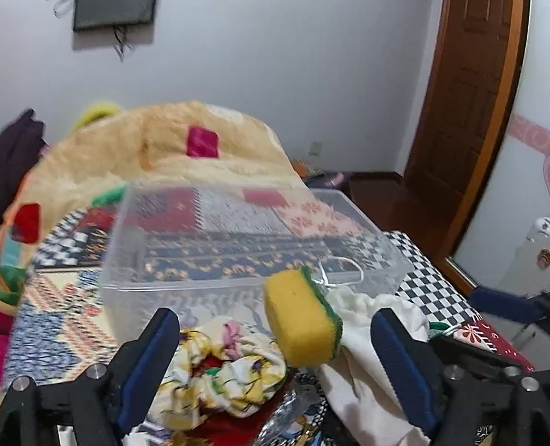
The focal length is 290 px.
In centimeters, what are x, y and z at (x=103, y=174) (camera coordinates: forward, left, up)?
(58.8, 39.5, 11.5)

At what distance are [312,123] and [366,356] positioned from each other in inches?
69.69

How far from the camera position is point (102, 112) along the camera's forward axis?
3.918 feet

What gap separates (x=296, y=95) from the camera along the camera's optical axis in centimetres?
161.2

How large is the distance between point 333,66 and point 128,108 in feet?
3.953

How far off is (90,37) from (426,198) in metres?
2.403

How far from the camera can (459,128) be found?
166.0 centimetres

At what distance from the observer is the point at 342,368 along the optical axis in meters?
0.172

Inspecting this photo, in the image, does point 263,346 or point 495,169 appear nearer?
point 263,346

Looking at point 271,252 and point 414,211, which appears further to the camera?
point 414,211

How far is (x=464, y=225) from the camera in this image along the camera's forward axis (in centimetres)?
115.4

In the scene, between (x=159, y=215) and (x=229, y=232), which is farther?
(x=229, y=232)

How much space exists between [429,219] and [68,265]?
206.9 cm

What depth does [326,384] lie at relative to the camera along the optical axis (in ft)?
0.565

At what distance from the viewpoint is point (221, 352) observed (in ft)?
0.540

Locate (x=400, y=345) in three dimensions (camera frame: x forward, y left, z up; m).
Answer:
(0.083, -0.041, -0.039)

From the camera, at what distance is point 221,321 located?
188 mm
